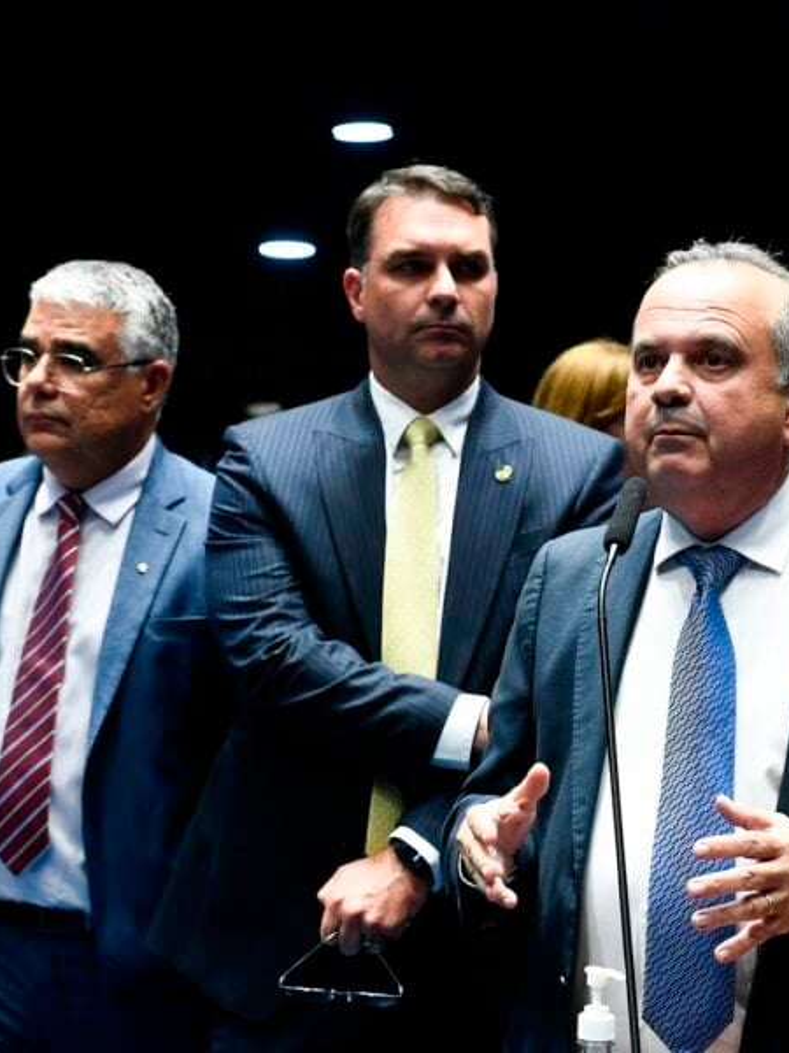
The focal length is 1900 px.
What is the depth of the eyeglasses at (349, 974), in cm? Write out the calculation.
Opposite edges: (277, 980), (404, 992)
Real size ≈ 15.3 cm
Size in the image = √((404 - 277)² + (992 - 980)²) = 128 px
Distance = focal length · real size / size in the image = 1900 · 15.3 / 128 = 227.1 cm
